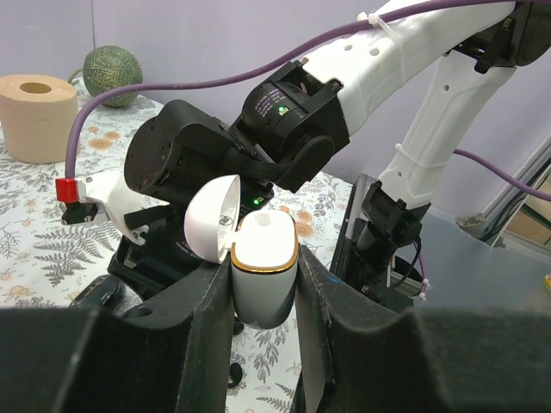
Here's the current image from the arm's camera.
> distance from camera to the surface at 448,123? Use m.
I'd say 0.378 meters.
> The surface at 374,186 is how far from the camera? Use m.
Estimated at 0.491 meters.
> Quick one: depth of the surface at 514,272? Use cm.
Approximately 67.4 centimeters.
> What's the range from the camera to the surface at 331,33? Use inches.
About 11.0 inches from the camera.
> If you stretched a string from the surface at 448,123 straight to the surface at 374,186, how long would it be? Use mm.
Around 138 millimeters.
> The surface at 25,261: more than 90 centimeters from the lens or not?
Nope.
